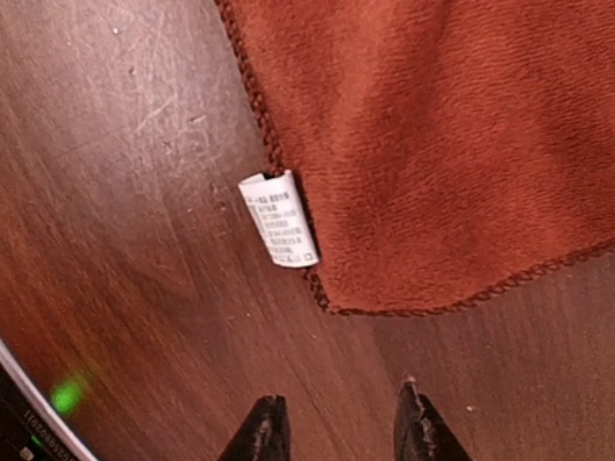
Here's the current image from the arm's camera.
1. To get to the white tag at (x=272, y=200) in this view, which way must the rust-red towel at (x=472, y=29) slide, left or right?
left
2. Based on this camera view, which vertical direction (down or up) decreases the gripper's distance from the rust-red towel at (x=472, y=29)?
up
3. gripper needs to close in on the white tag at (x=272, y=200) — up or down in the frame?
up
